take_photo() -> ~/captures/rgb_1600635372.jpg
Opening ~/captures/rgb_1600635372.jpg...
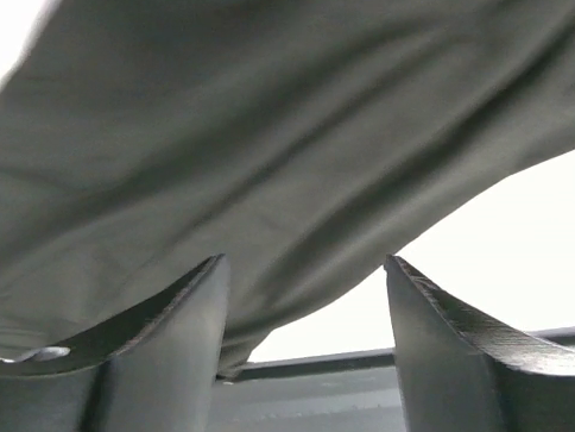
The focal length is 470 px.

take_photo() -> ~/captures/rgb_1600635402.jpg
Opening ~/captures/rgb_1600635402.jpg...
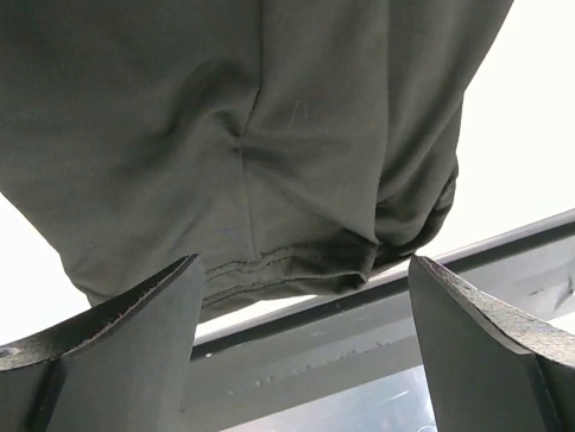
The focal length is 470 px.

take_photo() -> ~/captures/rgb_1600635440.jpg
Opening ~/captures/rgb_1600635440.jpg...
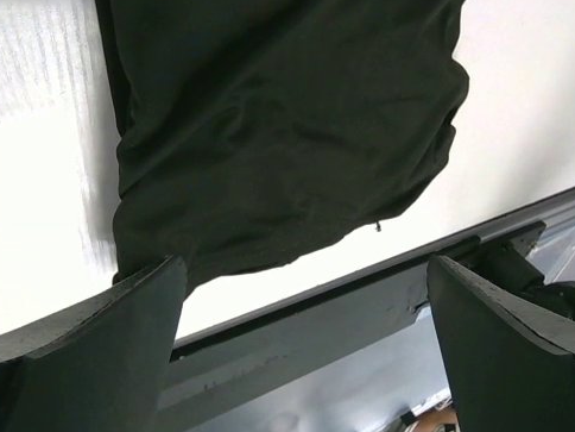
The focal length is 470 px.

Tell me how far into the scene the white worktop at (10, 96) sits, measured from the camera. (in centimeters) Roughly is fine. 20 cm
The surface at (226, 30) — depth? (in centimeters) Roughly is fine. 19 cm
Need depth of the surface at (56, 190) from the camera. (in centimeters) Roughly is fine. 24 cm
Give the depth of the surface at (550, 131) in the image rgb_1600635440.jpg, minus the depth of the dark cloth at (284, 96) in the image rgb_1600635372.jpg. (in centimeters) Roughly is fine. 30 cm
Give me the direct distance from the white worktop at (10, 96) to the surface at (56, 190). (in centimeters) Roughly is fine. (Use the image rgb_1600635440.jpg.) 5 cm
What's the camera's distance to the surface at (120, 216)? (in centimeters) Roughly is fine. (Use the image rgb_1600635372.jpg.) 21 cm
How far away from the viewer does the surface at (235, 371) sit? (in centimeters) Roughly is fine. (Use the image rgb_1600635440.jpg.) 45 cm
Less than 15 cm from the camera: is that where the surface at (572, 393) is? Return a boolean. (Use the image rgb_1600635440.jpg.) True
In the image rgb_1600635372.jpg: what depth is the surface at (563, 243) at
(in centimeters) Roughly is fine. 25 cm
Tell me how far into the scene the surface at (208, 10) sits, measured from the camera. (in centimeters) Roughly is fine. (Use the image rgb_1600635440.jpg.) 18 cm
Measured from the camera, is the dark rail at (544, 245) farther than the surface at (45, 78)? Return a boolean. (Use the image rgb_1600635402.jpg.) True
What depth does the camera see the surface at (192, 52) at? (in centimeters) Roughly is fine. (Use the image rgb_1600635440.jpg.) 19 cm
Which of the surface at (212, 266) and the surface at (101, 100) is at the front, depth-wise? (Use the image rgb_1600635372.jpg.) The surface at (212, 266)
